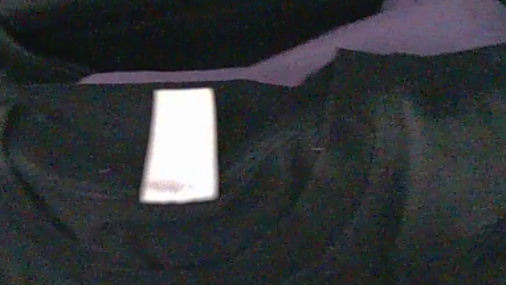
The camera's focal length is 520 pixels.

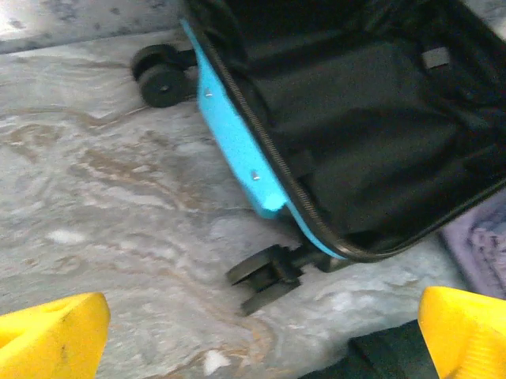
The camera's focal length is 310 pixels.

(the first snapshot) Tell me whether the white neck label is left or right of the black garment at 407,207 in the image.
Left.
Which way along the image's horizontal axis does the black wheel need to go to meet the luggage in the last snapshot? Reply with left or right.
Right.
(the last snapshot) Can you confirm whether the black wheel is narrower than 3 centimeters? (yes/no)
No.
